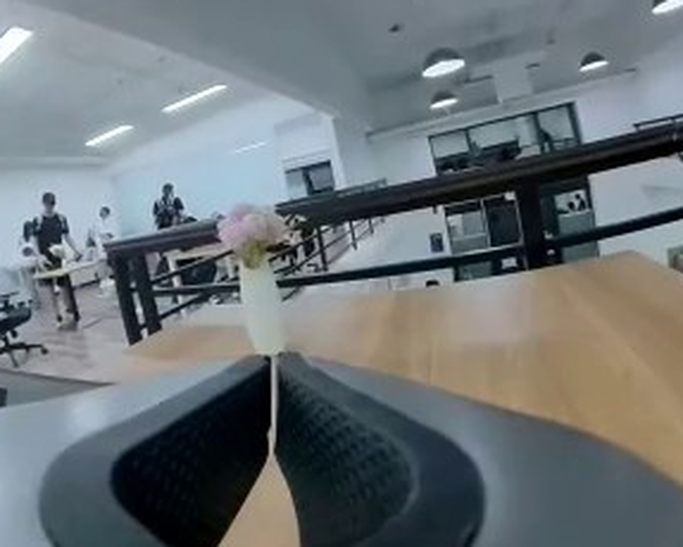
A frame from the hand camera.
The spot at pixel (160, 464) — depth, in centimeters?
Approximately 7.0 centimeters.

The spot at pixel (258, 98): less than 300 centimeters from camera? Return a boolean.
False

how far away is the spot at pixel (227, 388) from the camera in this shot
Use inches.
It's 3.8 inches away.

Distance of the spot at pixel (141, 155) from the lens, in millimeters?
Depth: 4905 millimeters.

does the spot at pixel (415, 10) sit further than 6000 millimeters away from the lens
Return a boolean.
False

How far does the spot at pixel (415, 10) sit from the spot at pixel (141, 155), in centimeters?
roughly 463.9 centimeters

